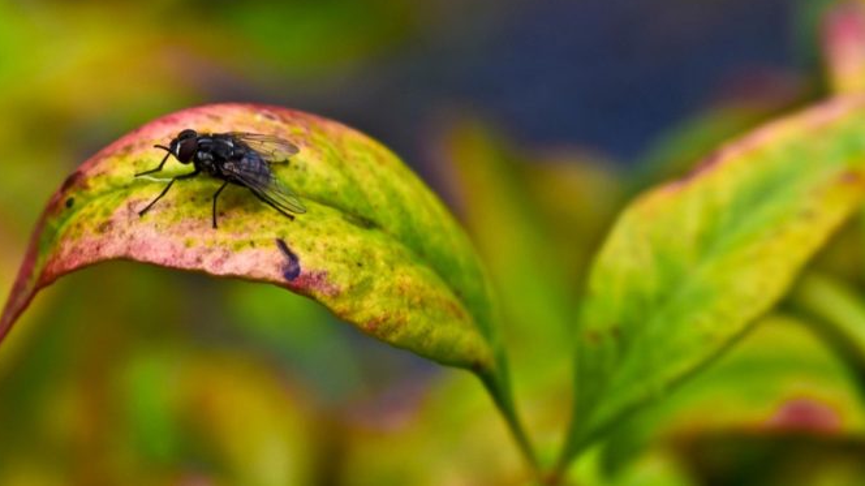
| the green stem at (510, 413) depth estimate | 3.6 inches |
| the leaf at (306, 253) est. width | 0.4 inches |
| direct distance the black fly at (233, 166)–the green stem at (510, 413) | 0.8 inches |
